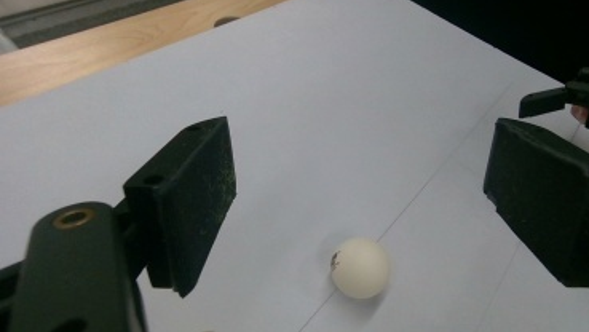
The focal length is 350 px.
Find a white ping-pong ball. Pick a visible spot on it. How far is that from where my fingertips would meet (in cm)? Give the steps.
Where the fingertips would meet: at (353, 154), depth ≈ 10.8 cm
White ping-pong ball: at (359, 260), depth ≈ 21.8 cm
Ahead = object depth - fingertip depth = 21.8 - 10.8 = 11.0 cm
Right of the fingertips ≈ 0.9 cm
Down from the fingertips ≈ 6.2 cm
Distance = √(ahead² + right² + down²) = √(11.0² + 0.9² + 6.2²) = 12.7 cm
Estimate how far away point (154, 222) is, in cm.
7.2
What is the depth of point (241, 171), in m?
0.289
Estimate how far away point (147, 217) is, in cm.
7.1
